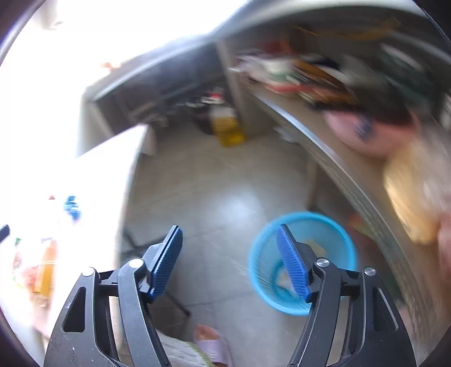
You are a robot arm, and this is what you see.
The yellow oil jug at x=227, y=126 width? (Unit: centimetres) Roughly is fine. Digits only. 17
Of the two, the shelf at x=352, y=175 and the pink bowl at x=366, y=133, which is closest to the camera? pink bowl
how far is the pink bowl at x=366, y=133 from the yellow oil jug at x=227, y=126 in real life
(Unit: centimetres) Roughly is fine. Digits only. 88
